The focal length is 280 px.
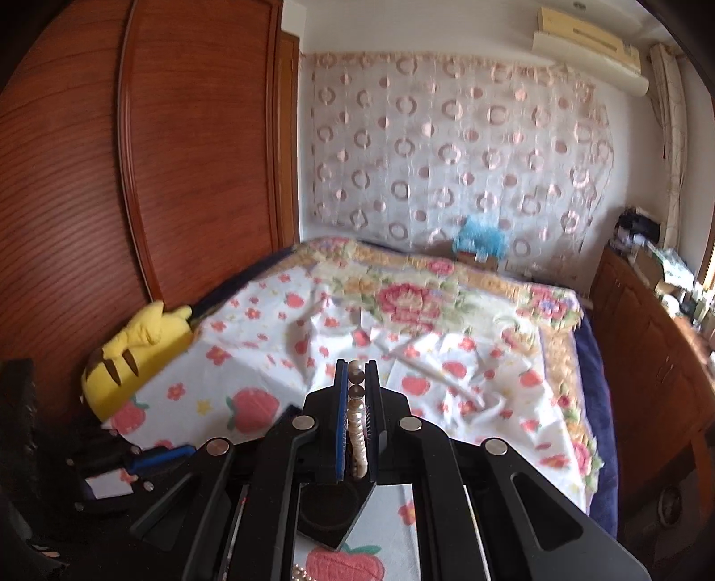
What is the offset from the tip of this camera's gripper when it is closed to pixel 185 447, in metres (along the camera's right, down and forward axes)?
(-0.128, 0.072, 0.025)

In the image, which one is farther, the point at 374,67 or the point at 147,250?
the point at 374,67

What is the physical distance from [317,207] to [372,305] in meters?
1.48

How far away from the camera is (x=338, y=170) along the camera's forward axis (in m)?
2.00

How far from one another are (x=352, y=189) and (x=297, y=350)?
1604 mm

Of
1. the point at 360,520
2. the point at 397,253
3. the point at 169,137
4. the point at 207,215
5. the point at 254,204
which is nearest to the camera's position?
the point at 360,520

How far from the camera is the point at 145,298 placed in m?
0.77

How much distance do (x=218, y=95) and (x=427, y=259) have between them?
1.23 metres

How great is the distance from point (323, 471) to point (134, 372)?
2.307 ft

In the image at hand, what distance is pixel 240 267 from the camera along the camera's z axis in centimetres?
117.0

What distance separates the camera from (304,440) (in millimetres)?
72

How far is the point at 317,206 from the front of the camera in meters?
2.24

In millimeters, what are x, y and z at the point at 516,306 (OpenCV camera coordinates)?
(699, 24, 1056)

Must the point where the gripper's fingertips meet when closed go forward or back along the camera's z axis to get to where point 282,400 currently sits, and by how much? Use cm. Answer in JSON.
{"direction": "forward", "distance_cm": 24.0}

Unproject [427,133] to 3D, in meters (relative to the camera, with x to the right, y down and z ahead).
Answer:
(0.492, -1.153, 1.595)

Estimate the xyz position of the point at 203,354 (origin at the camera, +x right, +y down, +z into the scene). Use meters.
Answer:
(-0.274, 0.095, 0.434)

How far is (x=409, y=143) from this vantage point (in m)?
1.68

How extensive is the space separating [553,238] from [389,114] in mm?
1450

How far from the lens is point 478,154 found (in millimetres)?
1540

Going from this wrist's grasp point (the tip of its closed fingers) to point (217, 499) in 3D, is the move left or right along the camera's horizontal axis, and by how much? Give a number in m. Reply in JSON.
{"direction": "left", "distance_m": 0.035}

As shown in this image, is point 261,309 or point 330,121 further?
point 330,121

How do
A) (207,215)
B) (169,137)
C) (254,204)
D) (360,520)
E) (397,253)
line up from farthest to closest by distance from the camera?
1. (397,253)
2. (254,204)
3. (207,215)
4. (169,137)
5. (360,520)

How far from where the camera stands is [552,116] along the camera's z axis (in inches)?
44.85

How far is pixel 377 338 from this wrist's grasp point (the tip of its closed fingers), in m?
0.76

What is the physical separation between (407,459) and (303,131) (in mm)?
2382

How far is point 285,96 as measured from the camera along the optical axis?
5.364 ft
